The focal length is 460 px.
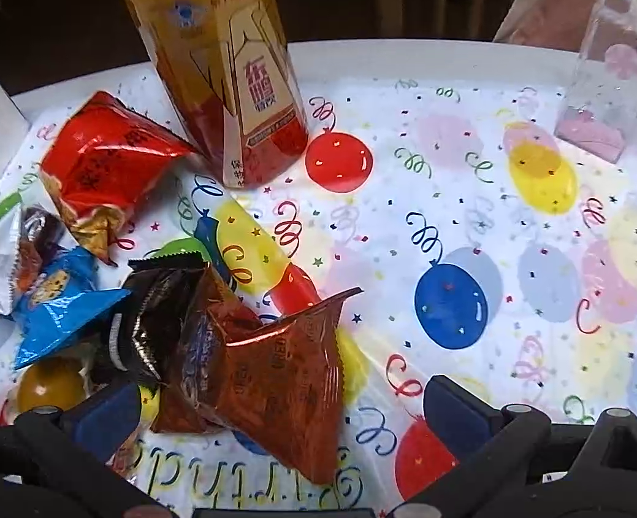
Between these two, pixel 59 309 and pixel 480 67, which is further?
pixel 480 67

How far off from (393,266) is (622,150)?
0.582 feet

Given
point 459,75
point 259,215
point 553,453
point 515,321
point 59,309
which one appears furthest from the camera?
point 459,75

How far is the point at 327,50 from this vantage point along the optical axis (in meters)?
0.33

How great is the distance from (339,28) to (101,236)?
1383mm

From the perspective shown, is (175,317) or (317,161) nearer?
(175,317)

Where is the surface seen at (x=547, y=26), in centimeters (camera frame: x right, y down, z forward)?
(30.8, -30.6, 49.7)

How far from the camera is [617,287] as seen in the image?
219 mm

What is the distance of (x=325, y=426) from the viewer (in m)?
0.18

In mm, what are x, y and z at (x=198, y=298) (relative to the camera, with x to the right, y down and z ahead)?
(-55, 18, 205)

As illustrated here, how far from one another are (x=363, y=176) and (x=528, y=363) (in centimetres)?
14.0

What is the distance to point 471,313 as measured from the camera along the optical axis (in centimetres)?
22.4

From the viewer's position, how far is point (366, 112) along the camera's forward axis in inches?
11.44

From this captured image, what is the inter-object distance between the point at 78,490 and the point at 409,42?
351 millimetres

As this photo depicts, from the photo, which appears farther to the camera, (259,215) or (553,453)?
(259,215)

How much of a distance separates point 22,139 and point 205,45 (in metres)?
0.25

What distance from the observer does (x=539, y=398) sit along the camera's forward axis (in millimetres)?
200

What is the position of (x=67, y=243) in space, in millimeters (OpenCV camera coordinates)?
(-163, -11, 268)

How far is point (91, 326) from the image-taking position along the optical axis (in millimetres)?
199

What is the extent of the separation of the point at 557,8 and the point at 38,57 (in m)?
2.04

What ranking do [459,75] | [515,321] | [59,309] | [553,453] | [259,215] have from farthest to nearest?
[459,75] > [259,215] > [515,321] > [59,309] > [553,453]

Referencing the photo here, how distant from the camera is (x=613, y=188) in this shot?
24.8cm

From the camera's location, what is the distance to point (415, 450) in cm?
18.3
